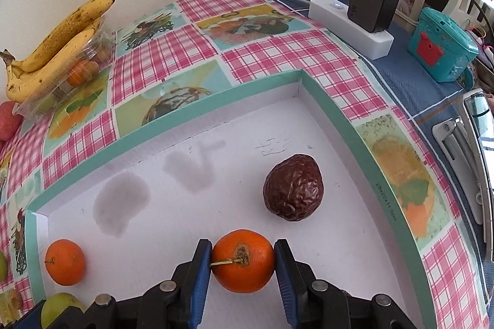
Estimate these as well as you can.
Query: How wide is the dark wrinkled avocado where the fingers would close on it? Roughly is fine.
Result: Width-wise, the dark wrinkled avocado comes in at 0.04 metres.
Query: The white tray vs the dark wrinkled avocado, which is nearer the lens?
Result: Looking at the white tray and the dark wrinkled avocado, the camera sits closer to the dark wrinkled avocado.
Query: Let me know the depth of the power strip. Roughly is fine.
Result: The power strip lies at roughly 0.19 metres from the camera.
